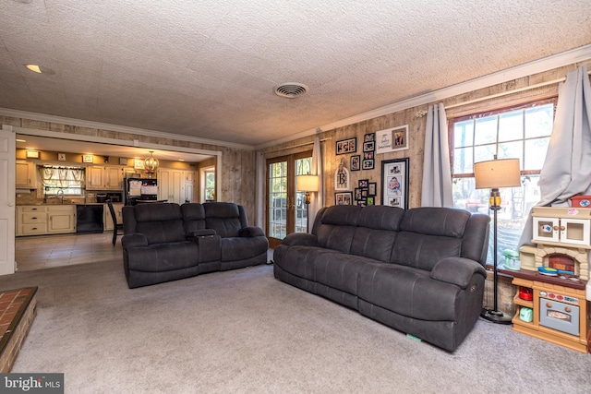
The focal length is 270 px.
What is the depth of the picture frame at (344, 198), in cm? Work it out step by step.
Edges: (334, 198), (352, 198)
True size ~ 28.5 cm
Size in pixels = 352 - 334 = 18 px
Depth = focal length * true size / size in pixels = 270 * 28.5 / 18 = 427.5 cm
